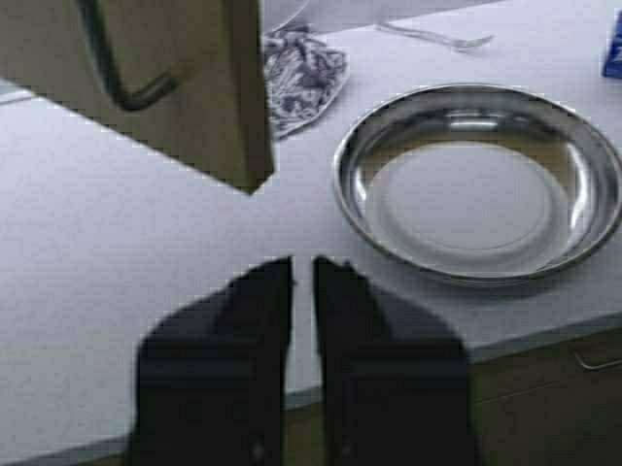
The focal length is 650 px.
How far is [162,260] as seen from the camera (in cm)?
69.2

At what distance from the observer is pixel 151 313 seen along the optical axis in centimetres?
65.0

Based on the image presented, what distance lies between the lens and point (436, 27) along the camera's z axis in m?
0.947

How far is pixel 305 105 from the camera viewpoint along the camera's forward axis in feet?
2.713

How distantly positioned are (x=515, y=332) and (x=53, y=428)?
429mm

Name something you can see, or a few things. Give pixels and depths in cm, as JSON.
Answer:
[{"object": "fork", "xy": [435, 36], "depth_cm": 93.0}]

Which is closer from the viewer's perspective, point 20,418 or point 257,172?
point 257,172

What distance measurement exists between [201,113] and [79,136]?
26.48 inches

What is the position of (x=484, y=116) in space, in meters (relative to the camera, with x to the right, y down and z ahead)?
(0.203, -0.157, 0.760)

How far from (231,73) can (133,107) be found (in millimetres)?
40

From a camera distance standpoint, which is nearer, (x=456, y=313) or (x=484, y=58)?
(x=456, y=313)

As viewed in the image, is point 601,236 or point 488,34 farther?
point 488,34

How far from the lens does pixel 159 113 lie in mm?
248

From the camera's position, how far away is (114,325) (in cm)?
64.2

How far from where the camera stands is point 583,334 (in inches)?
24.97

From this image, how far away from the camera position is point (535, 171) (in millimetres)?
740

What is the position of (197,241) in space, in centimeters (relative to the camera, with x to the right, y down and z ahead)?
(-12.3, -1.0, 70.8)

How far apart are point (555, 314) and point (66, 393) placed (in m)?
0.463
